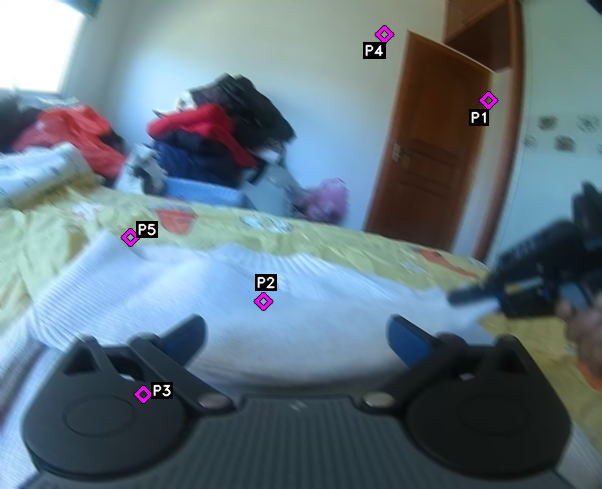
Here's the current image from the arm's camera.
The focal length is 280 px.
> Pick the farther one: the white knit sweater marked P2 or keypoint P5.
keypoint P5
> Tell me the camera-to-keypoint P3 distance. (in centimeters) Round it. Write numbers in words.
six centimetres
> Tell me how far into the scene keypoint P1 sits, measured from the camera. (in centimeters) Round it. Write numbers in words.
one hundred eighty-six centimetres
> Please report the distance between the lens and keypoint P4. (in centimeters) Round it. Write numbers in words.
one hundred seventy-six centimetres
